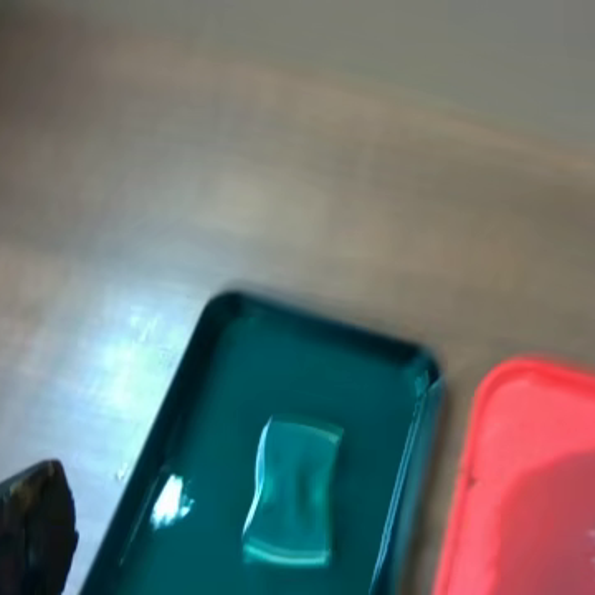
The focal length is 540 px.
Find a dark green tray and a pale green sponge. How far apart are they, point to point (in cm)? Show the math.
Dark green tray: at (212, 397), depth ≈ 41.3 cm
Pale green sponge: at (295, 490), depth ≈ 38.4 cm
Offset across the image ≈ 9.0 cm
Depth offset = 41.3 - 38.4 = 2.9 cm
Distance = √(offset across the image² + depth offset²) = √(9.0² + 2.9²) = 9.5 cm
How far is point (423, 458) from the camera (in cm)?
40.3
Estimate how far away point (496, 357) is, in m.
0.441
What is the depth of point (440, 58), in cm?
49.0
